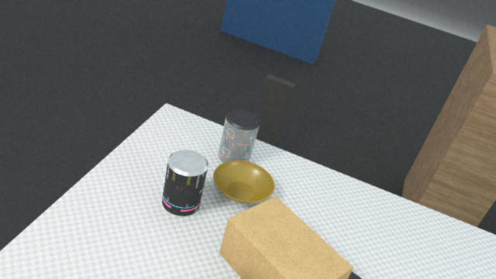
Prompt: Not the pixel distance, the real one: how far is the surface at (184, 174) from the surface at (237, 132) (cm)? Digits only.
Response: 19.8

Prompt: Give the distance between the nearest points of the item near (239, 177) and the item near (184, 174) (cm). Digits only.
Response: 3.4

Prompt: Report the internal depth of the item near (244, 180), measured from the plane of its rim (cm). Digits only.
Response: 3.0

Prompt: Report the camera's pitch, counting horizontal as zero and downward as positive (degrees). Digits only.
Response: 35

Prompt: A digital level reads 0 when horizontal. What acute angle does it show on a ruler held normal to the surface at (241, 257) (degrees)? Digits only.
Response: 0

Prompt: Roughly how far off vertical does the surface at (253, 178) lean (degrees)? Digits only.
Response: 53

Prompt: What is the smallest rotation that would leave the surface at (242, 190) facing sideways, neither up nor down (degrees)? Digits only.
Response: 90

